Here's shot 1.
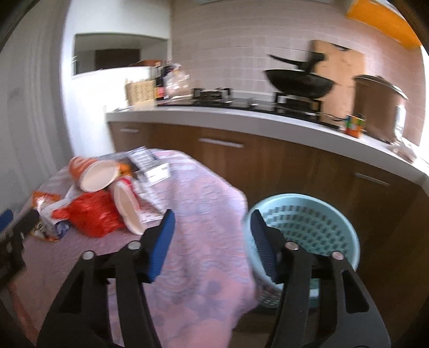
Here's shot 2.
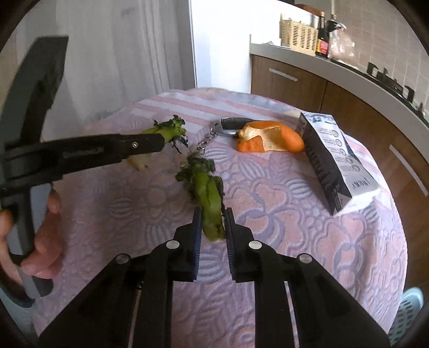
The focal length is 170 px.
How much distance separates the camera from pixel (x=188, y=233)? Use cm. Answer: 9.0 centimetres.
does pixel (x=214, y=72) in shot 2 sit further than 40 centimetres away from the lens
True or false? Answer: True.
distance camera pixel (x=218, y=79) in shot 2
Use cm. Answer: 61.1 centimetres.
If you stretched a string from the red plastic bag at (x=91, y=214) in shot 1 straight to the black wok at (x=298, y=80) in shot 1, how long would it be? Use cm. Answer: 64.8 centimetres.
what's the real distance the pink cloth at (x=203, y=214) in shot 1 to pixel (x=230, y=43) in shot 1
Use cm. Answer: 104.2 centimetres.
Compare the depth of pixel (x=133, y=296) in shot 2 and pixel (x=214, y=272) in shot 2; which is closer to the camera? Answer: Pixel (x=133, y=296) in shot 2.
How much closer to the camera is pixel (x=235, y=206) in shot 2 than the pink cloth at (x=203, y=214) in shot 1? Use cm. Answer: 12.7 centimetres.
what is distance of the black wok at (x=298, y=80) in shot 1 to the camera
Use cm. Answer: 44.0 centimetres.
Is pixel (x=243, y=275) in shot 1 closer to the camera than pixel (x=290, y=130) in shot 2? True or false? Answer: False.
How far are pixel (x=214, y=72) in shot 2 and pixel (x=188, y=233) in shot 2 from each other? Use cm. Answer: 66.7 centimetres.
